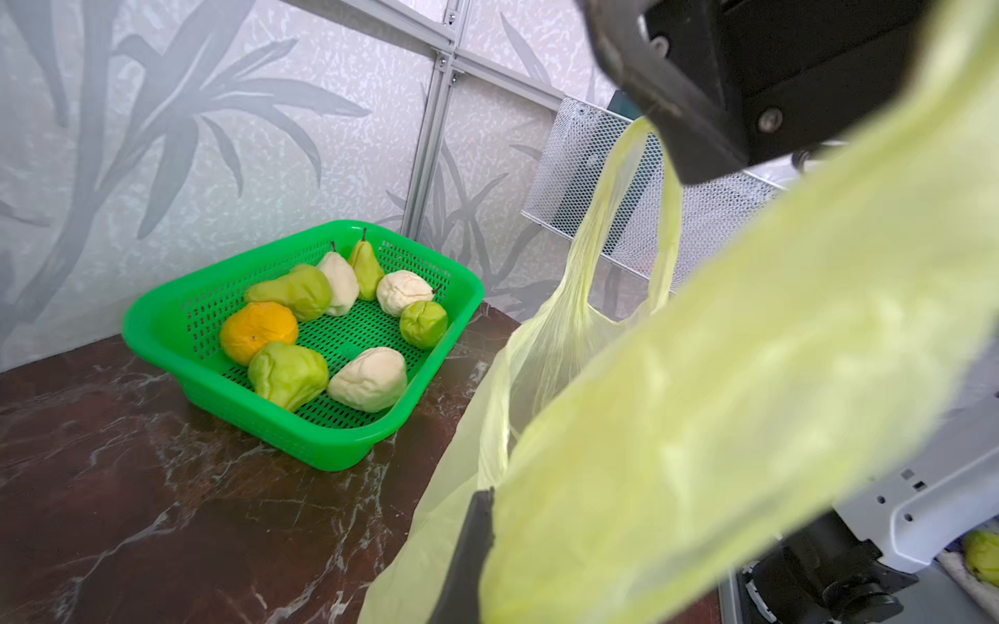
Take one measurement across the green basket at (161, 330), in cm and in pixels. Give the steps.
Actual size ≈ 27.0 cm
Edges: (213, 264), (423, 392)
Apparent size = √((423 - 213)² + (392 - 264)²) = 246 px
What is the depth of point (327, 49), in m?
0.483
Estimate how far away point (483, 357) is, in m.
0.585
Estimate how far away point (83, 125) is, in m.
0.320
